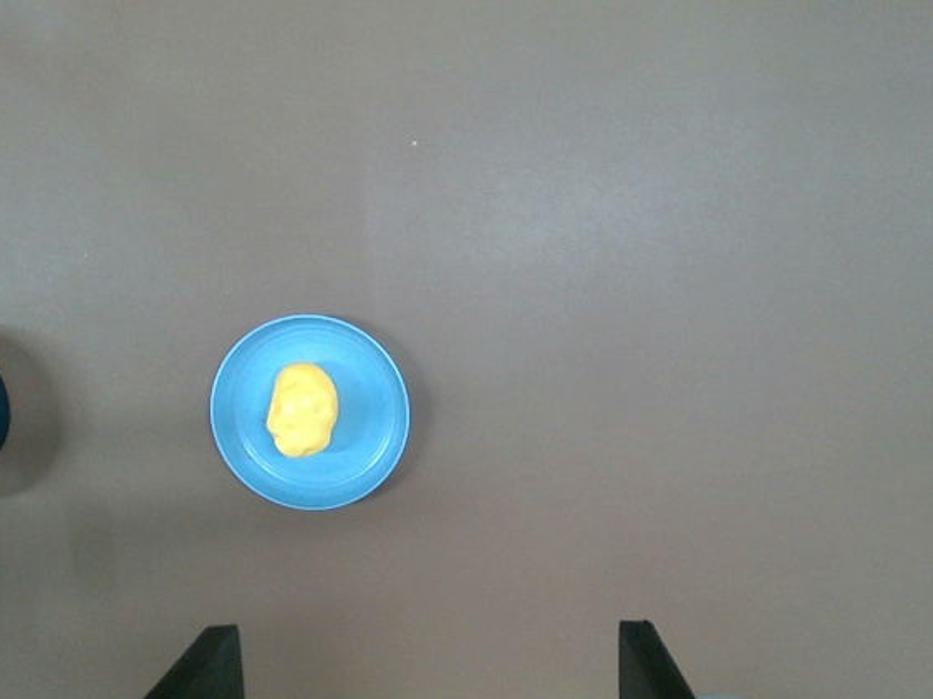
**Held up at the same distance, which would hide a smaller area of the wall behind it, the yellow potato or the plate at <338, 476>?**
the yellow potato

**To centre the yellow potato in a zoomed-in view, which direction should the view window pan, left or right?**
left

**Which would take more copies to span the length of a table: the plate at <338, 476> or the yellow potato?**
the yellow potato

